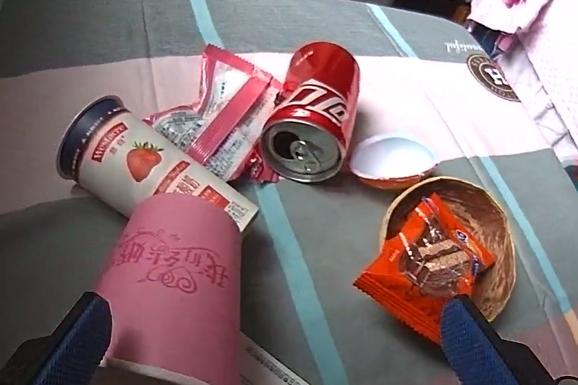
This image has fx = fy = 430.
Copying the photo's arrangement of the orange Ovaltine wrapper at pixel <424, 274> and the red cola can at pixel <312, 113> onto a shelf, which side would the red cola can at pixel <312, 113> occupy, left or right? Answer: left
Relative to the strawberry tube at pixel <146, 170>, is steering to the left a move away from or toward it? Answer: toward
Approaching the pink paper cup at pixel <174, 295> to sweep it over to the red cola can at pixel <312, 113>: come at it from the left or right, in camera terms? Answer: left
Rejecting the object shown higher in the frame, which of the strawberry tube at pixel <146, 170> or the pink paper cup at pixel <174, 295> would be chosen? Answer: the pink paper cup
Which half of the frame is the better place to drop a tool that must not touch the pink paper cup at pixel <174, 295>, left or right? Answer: right
